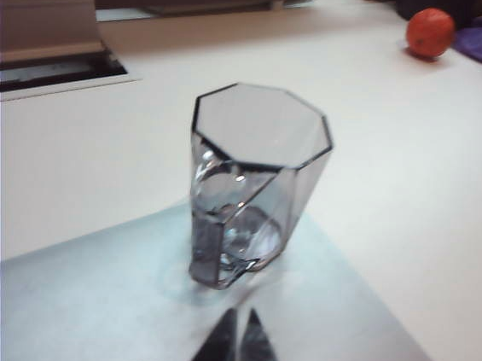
Question: The orange ball is the target. Does the cup need to go farther from the camera or closer to it to reach it? Answer with one word.
Answer: farther

Question: Horizontally in the photo, is the path from the cup to the orange ball to the right or to the left?
Answer: right

Question: Which direction on screen, down or up, brings the orange ball to the cup?
Answer: down

Question: Is the orange ball wider than a width of 6 centimetres? (yes/no)
Answer: Yes

